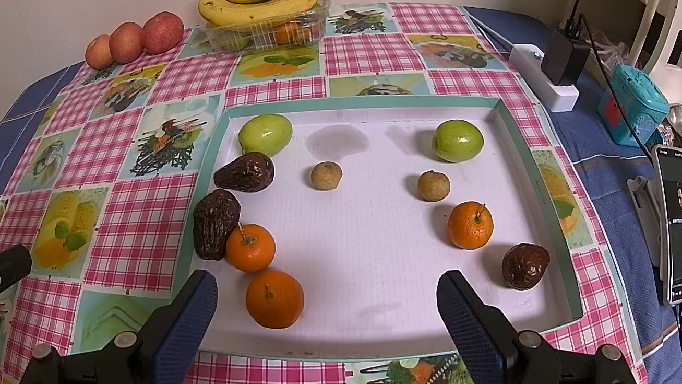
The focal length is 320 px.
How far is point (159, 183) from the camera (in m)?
0.30
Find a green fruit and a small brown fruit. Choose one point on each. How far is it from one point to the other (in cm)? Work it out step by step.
Green fruit: at (457, 141), depth ≈ 25.9 cm
Small brown fruit: at (434, 186), depth ≈ 24.5 cm
Offset across the image ≈ 4.7 cm
Depth offset = 25.9 − 24.5 = 1.4 cm
Straight-line distance = √(offset across the image² + depth offset²) = √(4.7² + 1.4²) = 4.9 cm
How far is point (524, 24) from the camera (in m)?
0.47
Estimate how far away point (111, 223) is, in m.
0.28
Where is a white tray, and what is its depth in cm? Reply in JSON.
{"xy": [368, 249], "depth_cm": 24.1}
